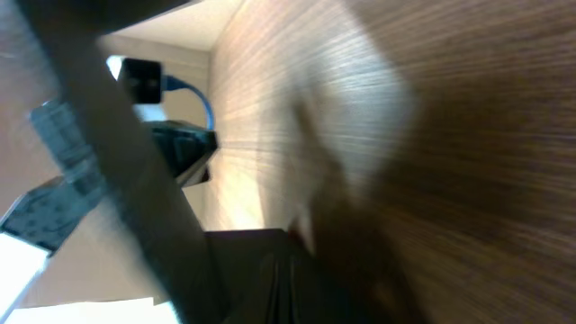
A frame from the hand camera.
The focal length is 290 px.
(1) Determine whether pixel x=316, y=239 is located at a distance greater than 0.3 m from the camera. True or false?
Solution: false
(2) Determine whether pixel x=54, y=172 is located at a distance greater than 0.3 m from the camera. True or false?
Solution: true
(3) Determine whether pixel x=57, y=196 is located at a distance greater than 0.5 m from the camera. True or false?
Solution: false
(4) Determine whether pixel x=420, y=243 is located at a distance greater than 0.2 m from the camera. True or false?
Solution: false
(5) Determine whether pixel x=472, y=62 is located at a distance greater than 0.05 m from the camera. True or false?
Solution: true
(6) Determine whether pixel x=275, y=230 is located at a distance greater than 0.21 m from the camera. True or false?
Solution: true
